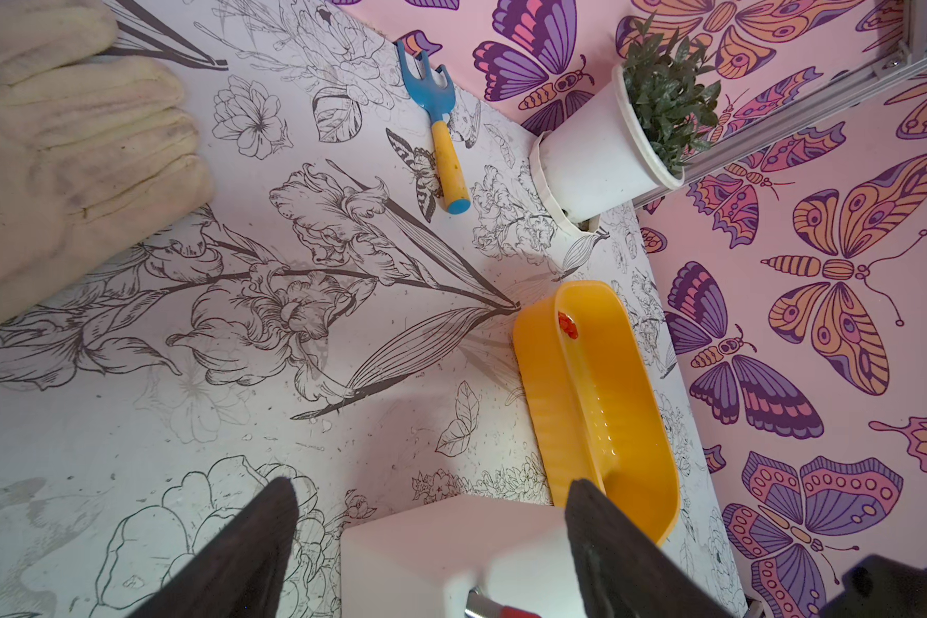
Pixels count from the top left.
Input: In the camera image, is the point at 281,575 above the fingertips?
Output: no
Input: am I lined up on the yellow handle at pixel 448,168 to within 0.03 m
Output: no
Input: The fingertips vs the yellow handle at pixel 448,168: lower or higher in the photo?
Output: lower
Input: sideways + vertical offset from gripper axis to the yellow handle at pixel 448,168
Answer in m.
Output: right by 0.016 m / up by 0.040 m
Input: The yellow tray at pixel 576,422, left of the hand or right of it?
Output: right
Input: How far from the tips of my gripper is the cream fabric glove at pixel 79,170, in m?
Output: 0.236 m
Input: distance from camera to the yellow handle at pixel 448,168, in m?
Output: 0.366 m
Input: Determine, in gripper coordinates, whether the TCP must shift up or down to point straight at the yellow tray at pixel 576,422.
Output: down
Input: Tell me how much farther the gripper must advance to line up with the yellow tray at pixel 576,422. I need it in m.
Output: 0.169 m
